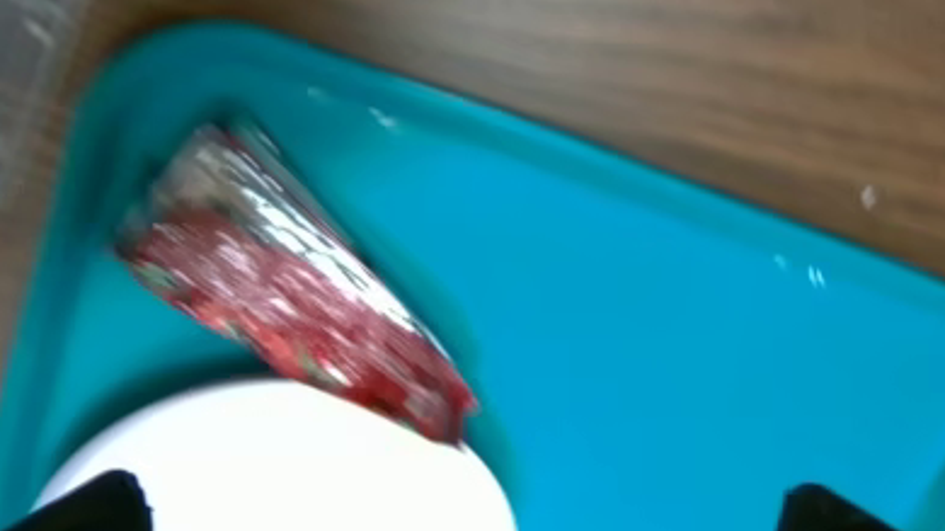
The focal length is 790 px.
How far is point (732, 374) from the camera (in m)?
0.331
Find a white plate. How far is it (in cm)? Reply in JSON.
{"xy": [296, 527], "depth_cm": 31.2}
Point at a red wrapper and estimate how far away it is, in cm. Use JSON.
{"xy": [296, 309], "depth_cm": 25.5}
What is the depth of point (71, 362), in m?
0.274
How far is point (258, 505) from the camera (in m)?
0.305
